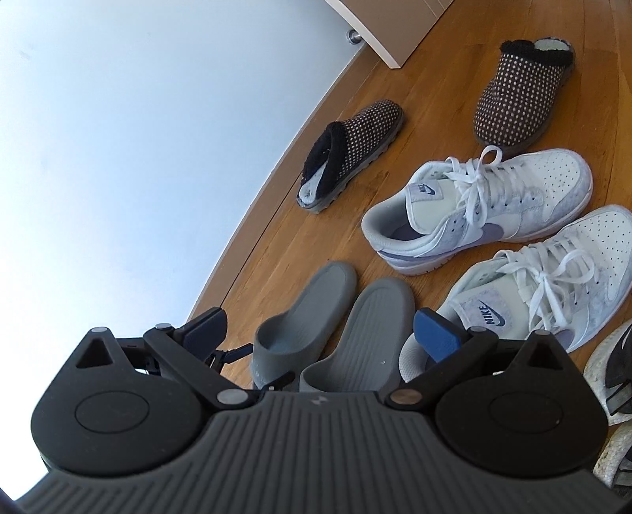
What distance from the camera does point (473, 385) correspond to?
60 mm

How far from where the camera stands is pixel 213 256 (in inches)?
23.07

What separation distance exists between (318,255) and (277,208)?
0.620 ft

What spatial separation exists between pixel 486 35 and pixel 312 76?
1.194 ft

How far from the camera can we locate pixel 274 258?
1.766 feet

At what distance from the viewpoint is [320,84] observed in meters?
0.55

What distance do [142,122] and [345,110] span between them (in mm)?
400

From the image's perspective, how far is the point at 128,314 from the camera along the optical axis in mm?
525

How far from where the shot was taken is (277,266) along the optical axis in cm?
52.4

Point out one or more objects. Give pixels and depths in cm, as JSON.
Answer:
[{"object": "wall", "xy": [138, 139], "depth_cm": 41.1}]

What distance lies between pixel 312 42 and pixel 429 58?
238 mm

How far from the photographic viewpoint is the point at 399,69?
49.4 centimetres

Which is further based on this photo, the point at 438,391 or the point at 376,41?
the point at 376,41

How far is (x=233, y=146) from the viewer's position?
1.690ft

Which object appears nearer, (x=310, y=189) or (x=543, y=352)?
(x=543, y=352)

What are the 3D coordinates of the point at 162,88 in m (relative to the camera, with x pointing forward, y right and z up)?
(0.395, -0.272, 0.287)

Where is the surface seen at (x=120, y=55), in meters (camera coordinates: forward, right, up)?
(0.323, -0.340, 0.339)

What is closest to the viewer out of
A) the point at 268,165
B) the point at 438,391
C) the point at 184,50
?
the point at 438,391
